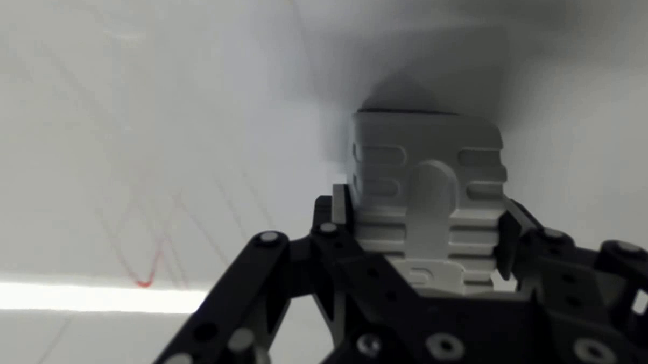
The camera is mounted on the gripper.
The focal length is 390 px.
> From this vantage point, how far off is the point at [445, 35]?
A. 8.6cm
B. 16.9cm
B.
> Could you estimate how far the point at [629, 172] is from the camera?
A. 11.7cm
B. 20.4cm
B.
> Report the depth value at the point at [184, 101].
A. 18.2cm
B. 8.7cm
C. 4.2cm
A.
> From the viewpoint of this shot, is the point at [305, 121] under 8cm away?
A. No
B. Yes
A.
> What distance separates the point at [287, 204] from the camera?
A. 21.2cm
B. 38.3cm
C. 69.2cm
A.
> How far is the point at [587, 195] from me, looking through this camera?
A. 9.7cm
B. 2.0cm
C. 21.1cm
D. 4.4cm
C.
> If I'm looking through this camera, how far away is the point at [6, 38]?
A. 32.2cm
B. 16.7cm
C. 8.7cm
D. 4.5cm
B.
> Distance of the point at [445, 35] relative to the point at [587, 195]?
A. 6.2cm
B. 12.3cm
B.
